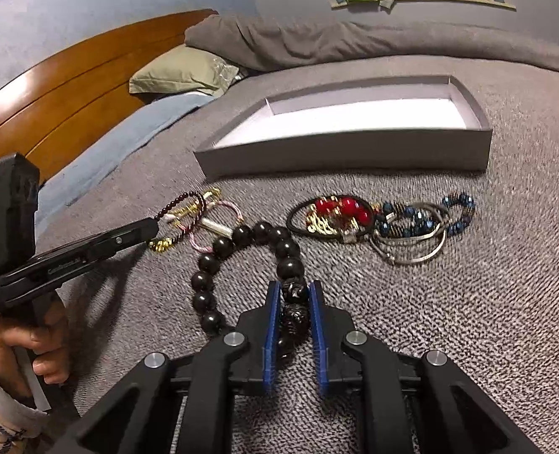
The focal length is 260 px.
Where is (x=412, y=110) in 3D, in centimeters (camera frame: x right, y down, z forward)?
(15.9, -14.2, 26.0)

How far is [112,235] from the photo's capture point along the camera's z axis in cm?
16.7

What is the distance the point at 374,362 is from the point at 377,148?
159 mm

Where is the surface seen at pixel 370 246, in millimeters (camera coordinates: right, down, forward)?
(51, 11, 139)

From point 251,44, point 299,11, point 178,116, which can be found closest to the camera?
point 178,116

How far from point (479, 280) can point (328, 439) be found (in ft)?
0.327

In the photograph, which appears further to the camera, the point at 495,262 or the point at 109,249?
the point at 109,249

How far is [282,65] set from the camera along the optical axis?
0.842m

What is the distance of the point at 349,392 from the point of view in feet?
0.196

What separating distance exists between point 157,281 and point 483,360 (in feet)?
0.668

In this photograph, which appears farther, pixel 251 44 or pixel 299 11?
pixel 299 11

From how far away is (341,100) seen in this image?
33.4 centimetres

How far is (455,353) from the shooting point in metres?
0.080

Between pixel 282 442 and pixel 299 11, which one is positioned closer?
pixel 282 442

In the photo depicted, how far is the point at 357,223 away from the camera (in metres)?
0.153

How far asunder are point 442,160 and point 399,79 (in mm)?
192

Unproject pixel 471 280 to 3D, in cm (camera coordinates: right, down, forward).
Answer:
(9.1, 2.6, 9.7)

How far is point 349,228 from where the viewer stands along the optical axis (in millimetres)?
151

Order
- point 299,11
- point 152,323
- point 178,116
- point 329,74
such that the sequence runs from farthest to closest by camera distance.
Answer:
point 299,11, point 178,116, point 329,74, point 152,323

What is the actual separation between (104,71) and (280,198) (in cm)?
116.2

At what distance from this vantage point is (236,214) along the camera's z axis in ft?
0.683

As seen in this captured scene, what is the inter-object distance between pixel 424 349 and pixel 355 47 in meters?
0.884

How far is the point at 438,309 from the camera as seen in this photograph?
0.096 m
